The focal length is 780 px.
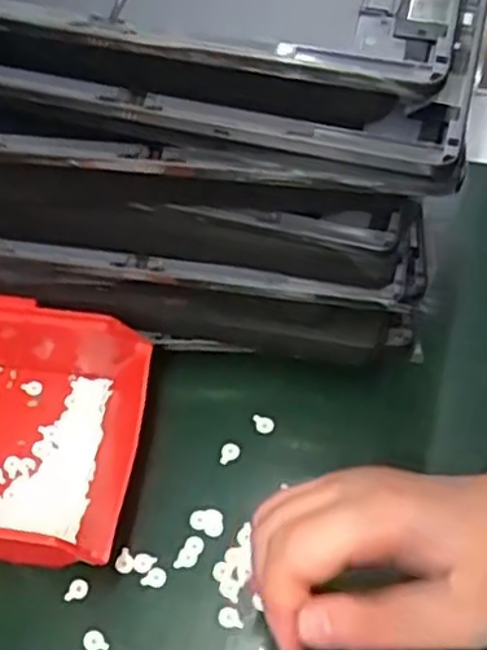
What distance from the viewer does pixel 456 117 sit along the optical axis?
0.303m

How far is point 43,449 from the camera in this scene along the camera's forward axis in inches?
16.38

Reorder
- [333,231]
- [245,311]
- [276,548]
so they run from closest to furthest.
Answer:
[276,548], [333,231], [245,311]

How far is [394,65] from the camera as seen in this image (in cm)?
28.4

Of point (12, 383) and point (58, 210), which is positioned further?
point (12, 383)

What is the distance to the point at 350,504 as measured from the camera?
277mm

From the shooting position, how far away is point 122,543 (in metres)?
0.393

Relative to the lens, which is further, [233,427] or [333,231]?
[233,427]

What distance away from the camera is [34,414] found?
0.428 meters

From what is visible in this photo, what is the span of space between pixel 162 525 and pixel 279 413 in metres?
0.087

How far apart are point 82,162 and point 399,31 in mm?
138

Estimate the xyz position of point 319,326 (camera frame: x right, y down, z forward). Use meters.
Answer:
(0.037, 0.001, 0.395)

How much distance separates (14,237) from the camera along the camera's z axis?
38.6 centimetres

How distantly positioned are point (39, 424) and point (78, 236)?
11.3 centimetres

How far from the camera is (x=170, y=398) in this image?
42.7 centimetres

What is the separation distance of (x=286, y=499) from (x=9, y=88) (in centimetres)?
20.1

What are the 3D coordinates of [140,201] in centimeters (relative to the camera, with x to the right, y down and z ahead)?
(-4.9, -5.9, 36.4)

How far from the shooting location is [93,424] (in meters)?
0.423

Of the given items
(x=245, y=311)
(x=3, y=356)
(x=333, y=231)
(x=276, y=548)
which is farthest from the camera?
(x=3, y=356)

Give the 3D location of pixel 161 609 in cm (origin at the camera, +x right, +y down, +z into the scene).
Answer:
(-4.1, 13.8, 37.8)

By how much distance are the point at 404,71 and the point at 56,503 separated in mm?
265

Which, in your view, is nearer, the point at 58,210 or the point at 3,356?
the point at 58,210

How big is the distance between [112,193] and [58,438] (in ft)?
0.466
